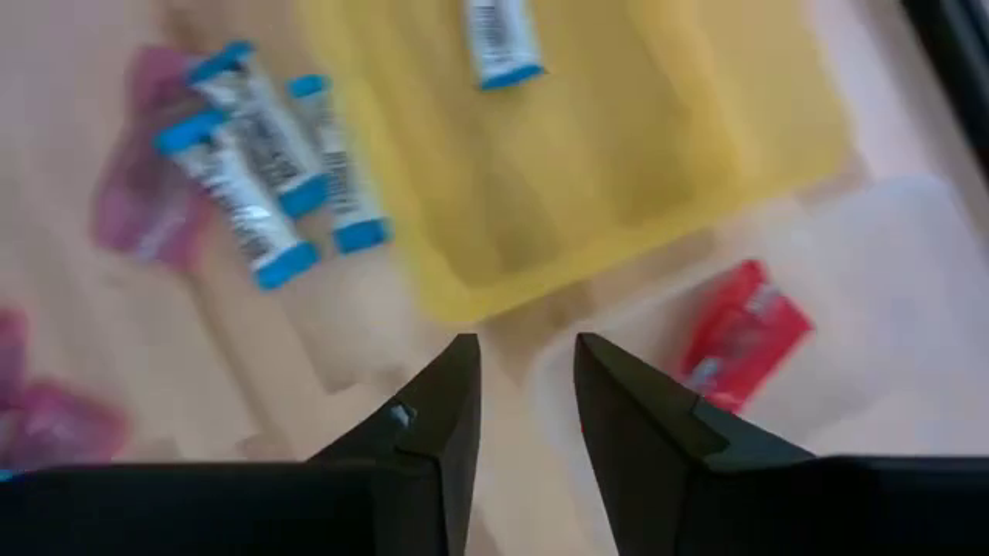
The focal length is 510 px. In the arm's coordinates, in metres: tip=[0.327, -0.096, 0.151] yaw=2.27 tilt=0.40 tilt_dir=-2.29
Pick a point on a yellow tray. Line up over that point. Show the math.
Yellow tray: at (550, 175)
Spot straight below the gripper: (529, 321)
Error right in the image ≈ 0.011 m
Error up in the image ≈ 0.075 m
Image right, in the arm's axes = (cos(yaw), sin(yaw)) = (cos(2.27), sin(2.27)) = (-0.644, 0.765)
Image up, in the arm's axes = (-sin(yaw), cos(yaw)) = (-0.765, -0.644)
Move = error right × image right + error up × image up = 0.011 × (-0.644, 0.765) + 0.075 × (-0.765, -0.644) = (-0.064, -0.040) m
New position = tip + move = (0.327, -0.096) + (-0.064, -0.040) = (0.263, -0.136) m
Length of the move = √((-0.064)² + (-0.040)²) = 0.075 m
Lined up before moving (within 0.02 m)? 0.075 ≥ 0.02, so no
